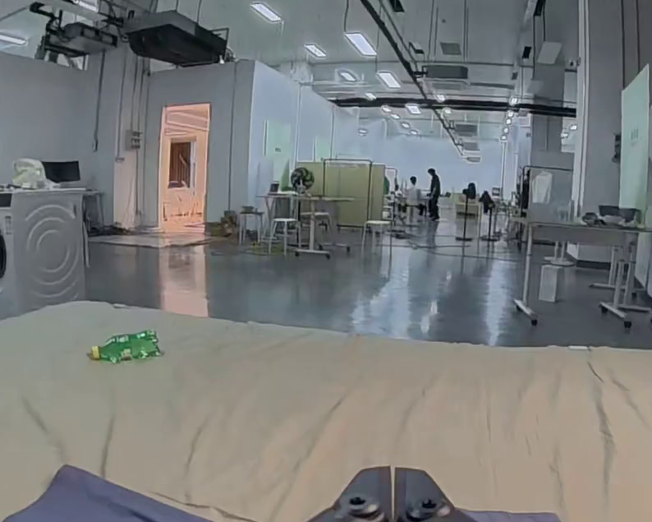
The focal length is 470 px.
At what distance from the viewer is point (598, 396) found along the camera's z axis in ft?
2.592

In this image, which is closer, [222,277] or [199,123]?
[222,277]

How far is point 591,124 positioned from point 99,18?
7617mm

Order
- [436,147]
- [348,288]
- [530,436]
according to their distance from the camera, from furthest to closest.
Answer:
1. [436,147]
2. [348,288]
3. [530,436]

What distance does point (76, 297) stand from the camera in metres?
2.906

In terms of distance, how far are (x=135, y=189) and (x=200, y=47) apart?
2.687 m

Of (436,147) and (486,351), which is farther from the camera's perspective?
(436,147)

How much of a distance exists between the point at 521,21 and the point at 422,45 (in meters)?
1.871

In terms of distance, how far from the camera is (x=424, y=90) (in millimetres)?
7521

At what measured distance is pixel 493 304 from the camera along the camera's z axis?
143.48 inches

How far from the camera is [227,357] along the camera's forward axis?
3.429 ft

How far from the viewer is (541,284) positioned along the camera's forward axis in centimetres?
367.1

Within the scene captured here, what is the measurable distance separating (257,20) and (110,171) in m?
3.649

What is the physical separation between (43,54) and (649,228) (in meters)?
9.054

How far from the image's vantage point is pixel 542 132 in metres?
6.888

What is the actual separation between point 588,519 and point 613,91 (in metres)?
6.303

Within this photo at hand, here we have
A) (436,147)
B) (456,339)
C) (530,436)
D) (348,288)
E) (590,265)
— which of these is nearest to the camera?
(530,436)

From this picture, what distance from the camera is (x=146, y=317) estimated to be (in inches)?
52.75

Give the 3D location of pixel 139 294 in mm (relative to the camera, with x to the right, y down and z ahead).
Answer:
(-1648, 283, 3919)

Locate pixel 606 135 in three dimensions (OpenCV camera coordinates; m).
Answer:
(3.591, -1.684, 5.176)

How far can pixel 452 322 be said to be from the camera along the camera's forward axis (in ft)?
10.433

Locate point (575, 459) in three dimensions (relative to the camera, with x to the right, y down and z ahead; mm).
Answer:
(363, 298, 582)
